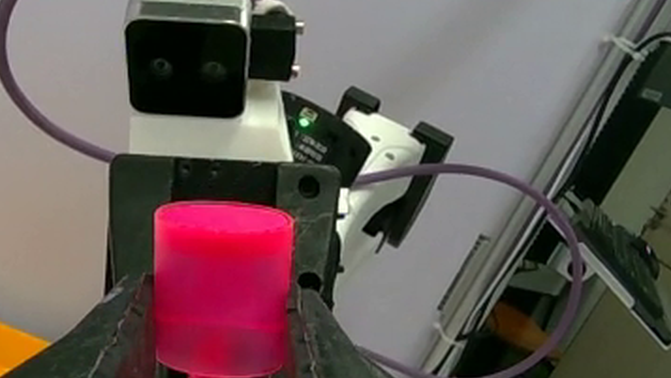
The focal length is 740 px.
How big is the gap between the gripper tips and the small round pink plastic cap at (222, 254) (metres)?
0.021m
